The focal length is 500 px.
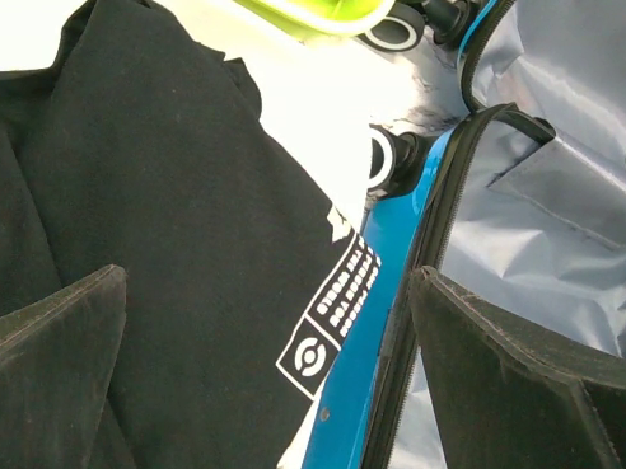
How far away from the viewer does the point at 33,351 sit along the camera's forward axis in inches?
3.67

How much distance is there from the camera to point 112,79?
20.3 cm

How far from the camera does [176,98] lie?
8.30 inches

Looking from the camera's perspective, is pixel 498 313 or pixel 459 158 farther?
pixel 459 158

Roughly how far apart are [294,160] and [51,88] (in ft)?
0.385

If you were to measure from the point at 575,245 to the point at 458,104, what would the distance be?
0.186m

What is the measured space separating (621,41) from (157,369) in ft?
1.495

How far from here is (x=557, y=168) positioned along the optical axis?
41.3cm

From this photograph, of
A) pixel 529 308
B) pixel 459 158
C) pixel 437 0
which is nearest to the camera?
pixel 459 158

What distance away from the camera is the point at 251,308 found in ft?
0.794

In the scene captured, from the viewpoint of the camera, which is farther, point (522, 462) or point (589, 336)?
point (589, 336)

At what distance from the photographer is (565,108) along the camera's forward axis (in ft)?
1.503

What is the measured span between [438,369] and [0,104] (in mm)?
206

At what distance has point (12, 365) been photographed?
8.6 cm

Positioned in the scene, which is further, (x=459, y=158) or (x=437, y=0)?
(x=437, y=0)

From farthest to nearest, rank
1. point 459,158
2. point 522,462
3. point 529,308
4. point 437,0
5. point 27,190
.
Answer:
point 529,308 → point 437,0 → point 459,158 → point 27,190 → point 522,462

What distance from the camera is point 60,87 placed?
0.203 meters

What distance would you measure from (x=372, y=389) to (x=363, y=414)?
0.65 inches

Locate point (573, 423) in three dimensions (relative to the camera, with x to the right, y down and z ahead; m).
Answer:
(0.034, 0.025, 0.067)

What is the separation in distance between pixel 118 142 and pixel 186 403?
0.118m

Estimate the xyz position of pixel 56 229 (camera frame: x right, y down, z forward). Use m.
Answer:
(-0.107, -0.002, 0.202)

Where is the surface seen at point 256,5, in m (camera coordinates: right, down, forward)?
(-0.038, -0.152, 0.322)

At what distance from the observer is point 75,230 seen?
0.202 metres
